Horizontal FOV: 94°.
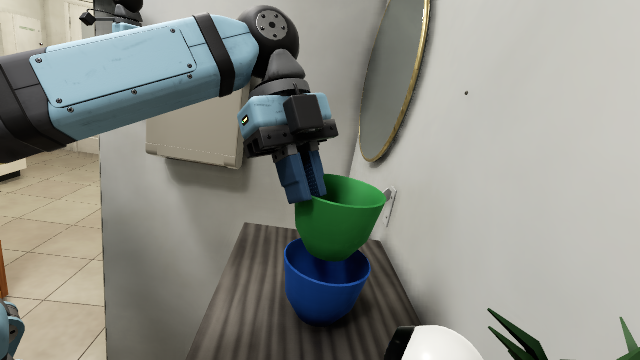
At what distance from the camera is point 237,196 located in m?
1.13

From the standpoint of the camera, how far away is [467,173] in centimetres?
38.1

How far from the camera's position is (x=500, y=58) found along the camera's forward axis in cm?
35.1

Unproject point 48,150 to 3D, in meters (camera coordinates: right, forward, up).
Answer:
(-0.249, 0.274, 0.027)

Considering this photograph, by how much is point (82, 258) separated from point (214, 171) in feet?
6.32

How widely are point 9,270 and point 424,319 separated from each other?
9.109 feet

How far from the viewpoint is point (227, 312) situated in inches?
15.23

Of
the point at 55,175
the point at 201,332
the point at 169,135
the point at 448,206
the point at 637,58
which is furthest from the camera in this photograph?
the point at 55,175

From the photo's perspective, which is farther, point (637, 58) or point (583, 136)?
point (583, 136)

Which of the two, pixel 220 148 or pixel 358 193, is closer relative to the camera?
pixel 358 193

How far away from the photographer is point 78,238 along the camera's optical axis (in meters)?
2.48

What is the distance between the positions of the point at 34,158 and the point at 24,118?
5110 millimetres

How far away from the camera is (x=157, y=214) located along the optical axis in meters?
1.14

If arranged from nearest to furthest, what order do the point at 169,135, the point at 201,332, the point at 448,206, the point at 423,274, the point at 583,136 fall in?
the point at 583,136 → the point at 201,332 → the point at 448,206 → the point at 423,274 → the point at 169,135

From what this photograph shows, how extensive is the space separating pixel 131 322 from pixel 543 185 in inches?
60.96

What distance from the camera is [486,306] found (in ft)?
1.02

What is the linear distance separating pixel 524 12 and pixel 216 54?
328mm

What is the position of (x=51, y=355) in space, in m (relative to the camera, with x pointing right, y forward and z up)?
(-1.369, 1.524, -0.895)

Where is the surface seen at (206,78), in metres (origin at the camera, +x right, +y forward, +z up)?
(-0.109, 0.287, 0.098)

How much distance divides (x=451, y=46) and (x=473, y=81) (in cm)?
11.2

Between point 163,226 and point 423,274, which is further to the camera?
point 163,226

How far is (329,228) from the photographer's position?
13.01 inches

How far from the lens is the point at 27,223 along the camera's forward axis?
2550 millimetres
